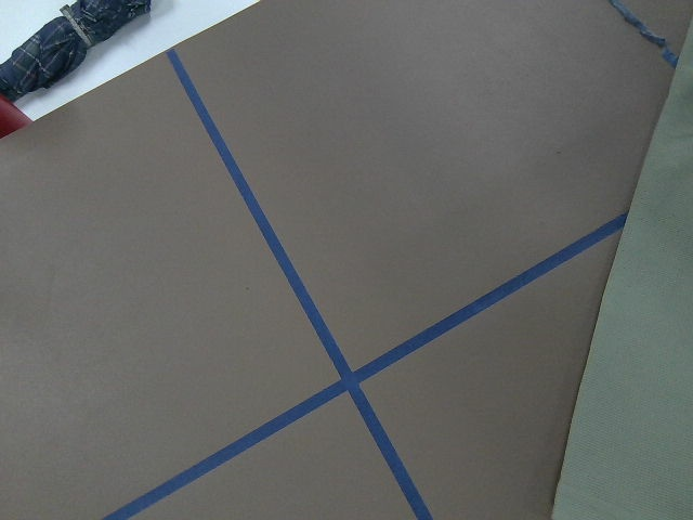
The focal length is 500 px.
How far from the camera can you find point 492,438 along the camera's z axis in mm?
372

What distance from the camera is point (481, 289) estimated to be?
0.41 meters

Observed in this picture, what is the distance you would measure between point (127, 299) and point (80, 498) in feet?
0.53

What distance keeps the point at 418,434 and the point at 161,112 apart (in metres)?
0.39

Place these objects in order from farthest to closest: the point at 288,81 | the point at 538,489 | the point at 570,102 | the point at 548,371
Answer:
the point at 288,81, the point at 570,102, the point at 548,371, the point at 538,489

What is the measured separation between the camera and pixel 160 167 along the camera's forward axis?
48.7cm

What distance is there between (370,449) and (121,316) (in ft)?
0.79

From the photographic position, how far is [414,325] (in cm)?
40.7

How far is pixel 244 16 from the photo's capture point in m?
0.54

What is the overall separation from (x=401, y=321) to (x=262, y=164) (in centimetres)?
19.8

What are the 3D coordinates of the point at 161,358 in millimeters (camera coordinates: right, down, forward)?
(-156, 80, 424)

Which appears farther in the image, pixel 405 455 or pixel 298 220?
pixel 298 220

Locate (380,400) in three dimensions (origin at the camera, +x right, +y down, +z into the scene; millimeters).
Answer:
(26, 107, 391)

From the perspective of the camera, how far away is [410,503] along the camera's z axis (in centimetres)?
36.5

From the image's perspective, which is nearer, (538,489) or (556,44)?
(538,489)

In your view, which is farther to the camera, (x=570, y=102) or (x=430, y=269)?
(x=570, y=102)

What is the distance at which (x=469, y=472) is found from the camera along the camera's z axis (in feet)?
1.20

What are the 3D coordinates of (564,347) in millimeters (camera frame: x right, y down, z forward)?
(167, 65, 387)

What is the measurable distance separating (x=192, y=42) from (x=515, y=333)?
1.431 ft

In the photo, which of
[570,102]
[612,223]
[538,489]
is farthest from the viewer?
[570,102]

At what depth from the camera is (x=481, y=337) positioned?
0.40m

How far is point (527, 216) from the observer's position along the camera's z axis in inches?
16.75

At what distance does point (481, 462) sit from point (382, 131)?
0.965 ft
